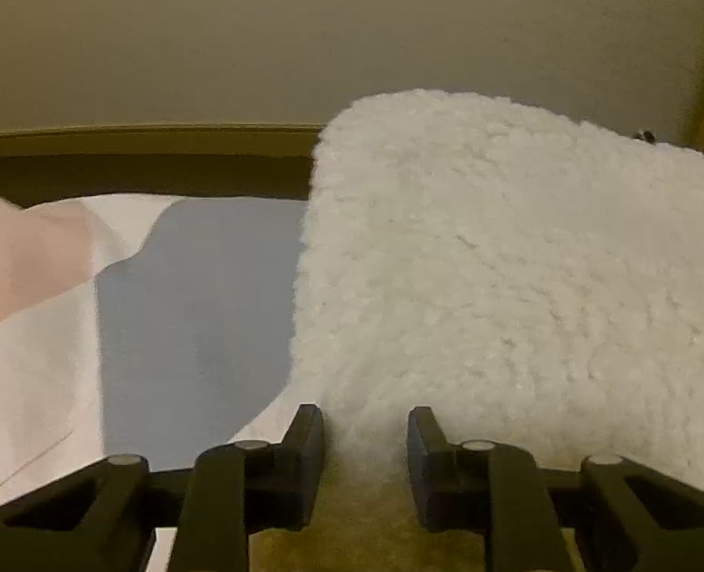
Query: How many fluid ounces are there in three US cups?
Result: Three US cups hold 24 US fluid ounces.
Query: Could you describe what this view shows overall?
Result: A fluffy white piece of fabric fills much of the right side, lying over or in front of a smoother cloth with pink, white and blue-grey areas. Behind them is a plain wall with a darker strip along its base. Two dark gripper fingers reach in from the bottom.
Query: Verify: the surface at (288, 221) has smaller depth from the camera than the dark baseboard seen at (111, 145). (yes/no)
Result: yes
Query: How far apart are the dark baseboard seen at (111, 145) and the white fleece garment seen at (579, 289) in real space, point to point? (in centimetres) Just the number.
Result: 138.4
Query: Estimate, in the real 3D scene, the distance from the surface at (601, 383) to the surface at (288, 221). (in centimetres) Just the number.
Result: 17.3
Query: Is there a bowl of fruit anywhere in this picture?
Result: No, there is no bowl of fruit in view.
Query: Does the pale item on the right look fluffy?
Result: Yes, it looks fluffy.
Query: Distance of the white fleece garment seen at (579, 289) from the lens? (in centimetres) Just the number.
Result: 16.6
